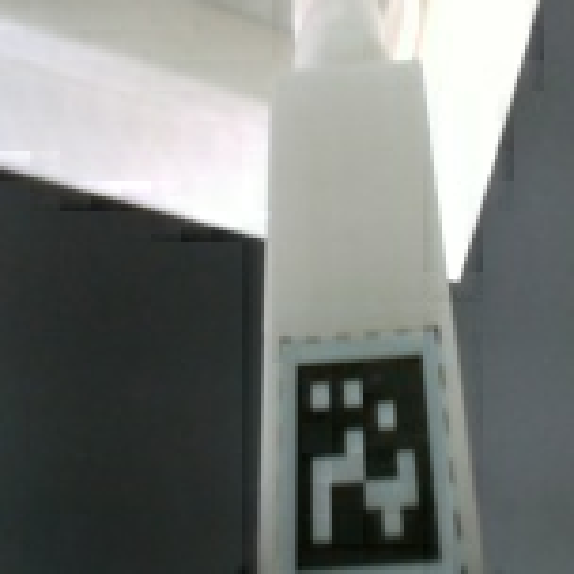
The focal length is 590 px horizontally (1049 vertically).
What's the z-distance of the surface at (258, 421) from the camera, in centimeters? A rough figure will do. Roughly 26 cm.
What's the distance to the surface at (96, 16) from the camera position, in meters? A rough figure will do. Roughly 0.17 m.
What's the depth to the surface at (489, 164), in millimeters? Roughly 174 mm.
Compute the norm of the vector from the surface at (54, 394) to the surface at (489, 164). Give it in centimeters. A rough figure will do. Roughly 18 cm.
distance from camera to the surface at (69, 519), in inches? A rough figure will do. Roughly 11 in.
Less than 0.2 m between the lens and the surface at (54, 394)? Nope.
